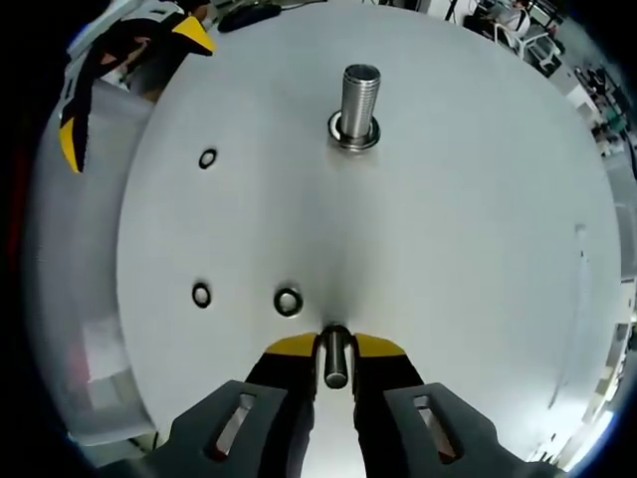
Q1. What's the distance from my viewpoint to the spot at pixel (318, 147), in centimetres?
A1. It's roughly 14.6cm from the lens.

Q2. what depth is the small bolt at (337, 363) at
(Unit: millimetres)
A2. 87mm from the camera.

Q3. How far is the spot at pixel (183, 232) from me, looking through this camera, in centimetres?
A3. About 14.1cm.

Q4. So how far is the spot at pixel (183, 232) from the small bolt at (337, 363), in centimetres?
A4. Best guess: 14.6cm.

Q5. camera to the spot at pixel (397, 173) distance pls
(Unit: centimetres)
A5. Around 14.1cm.

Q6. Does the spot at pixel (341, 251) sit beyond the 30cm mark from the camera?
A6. no

